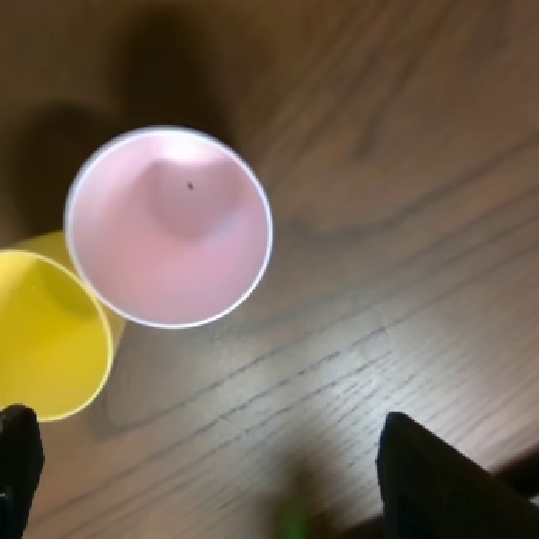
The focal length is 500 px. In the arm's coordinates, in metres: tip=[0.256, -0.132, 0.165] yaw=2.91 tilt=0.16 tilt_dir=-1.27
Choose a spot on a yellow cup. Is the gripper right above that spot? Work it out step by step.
Yellow cup: pixel (30, 332)
Spot straight below the gripper: (227, 271)
Gap right in the picture ≈ -0.101 m
Gap up in the picture ≈ -0.044 m
Picture right, in the arm's axes = (cos(yaw), sin(yaw)) = (cos(2.91), sin(2.91)) = (-0.973, 0.230)
Picture up, in the arm's axes = (-sin(yaw), cos(yaw)) = (-0.230, -0.973)
Move = gap right × picture right + gap up × picture up = -0.101 × (-0.973, 0.230) + (-0.044) × (-0.230, -0.973) = (0.108, 0.020) m
Target = tip + move = (0.256, -0.132) + (0.108, 0.020) = (0.364, -0.112) m
Length of the move = √(0.108² + 0.020²) = 0.110 m
Lined up (within 0.02 m)? 0.110 ≥ 0.02, so no
